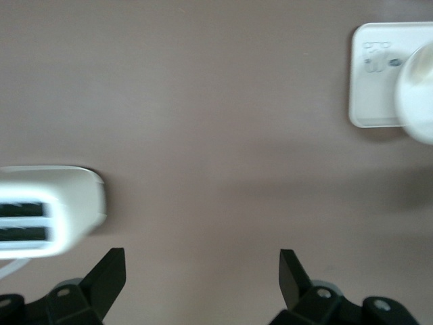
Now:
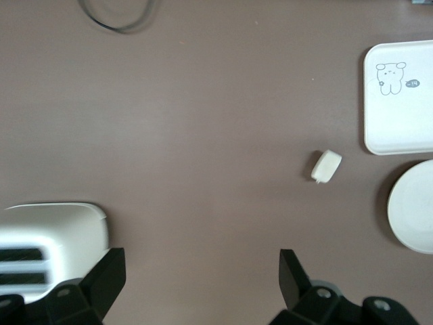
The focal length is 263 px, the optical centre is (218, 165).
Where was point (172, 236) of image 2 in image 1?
[168, 202]
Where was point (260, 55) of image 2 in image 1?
[257, 27]
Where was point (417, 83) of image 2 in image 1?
[398, 63]
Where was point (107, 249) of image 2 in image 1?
[104, 213]
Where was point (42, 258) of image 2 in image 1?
[43, 214]
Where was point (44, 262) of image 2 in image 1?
[45, 218]
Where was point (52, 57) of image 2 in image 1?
[47, 17]
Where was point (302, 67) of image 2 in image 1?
[296, 41]
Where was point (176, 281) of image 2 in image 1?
[170, 245]
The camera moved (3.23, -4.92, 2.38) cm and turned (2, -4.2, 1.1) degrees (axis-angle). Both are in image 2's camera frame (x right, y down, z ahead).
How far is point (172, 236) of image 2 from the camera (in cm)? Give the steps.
In image 1: (168, 202)
Lens distortion: small
Corrected for the turn = (168, 202) rotated by (-2, 4.2, -1.1) degrees = (188, 212)
Disparity in y = 212 - 236 = -24 px
Pixels from centre = 212 - 165 = 47 px
Depth = (focal length × move down - pixels from centre × move ahead) / disparity = (263 × (-4.92) - 47 × 2.38) / (-24) = (-1293.96 - 111.86) / (-24) = -1405.82 / (-24) = 58.6 cm
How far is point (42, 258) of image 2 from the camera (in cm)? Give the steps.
In image 1: (43, 214)
Lens distortion: small
Corrected for the turn = (43, 214) rotated by (-2, 4.2, -1.1) degrees = (69, 224)
Disparity in y = 224 - 258 = -34 px
Pixels from centre = 224 - 165 = 59 px
Depth = (focal length × move down - pixels from centre × move ahead) / disparity = (263 × (-4.92) - 59 × 2.38) / (-34) = (-1293.96 - 140.42) / (-34) = -1434.38 / (-34) = 42.2 cm
